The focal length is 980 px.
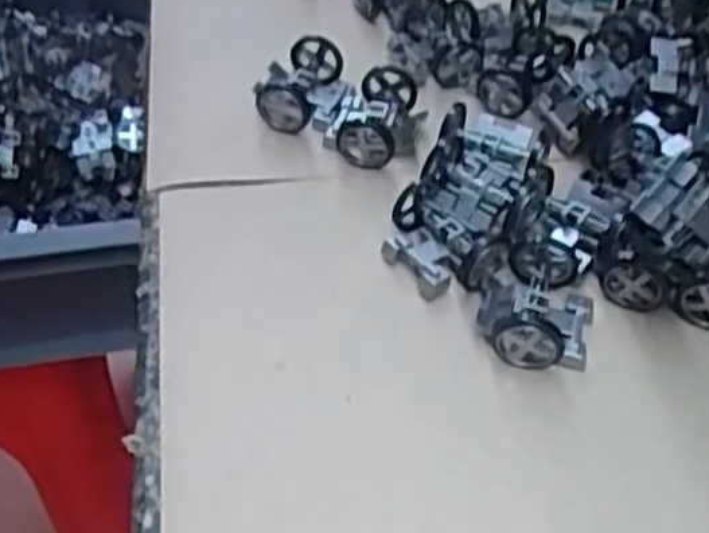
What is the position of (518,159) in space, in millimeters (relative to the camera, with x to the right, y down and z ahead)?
(74, -49, 444)

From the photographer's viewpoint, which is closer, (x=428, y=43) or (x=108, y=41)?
(x=428, y=43)

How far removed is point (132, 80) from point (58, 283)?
0.779ft

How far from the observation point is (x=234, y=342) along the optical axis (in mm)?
391

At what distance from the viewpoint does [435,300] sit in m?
0.41

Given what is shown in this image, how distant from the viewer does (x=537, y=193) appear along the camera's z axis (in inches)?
16.28

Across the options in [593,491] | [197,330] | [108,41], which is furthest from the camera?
[108,41]

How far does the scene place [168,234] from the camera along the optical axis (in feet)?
1.42

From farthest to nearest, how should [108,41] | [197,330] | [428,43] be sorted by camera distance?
[108,41] > [428,43] > [197,330]

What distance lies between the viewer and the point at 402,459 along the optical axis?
1.166 feet

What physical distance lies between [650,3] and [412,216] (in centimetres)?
22.7

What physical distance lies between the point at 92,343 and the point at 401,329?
0.34 m

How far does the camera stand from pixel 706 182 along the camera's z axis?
37.2cm

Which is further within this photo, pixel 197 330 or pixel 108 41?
pixel 108 41

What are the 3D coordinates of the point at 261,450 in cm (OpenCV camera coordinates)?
(-3.4, 6.6, 35.7)

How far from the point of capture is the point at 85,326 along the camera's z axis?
0.66m

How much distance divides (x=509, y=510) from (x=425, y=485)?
3.0 cm

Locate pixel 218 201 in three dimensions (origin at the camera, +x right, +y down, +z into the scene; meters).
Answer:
(-0.062, -0.030, 0.447)

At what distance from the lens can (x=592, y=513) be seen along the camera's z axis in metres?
0.34

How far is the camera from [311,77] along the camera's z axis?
49.8 centimetres

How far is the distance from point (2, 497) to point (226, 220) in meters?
0.92

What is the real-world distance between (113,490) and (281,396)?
475 millimetres

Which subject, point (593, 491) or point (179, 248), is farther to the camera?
point (179, 248)
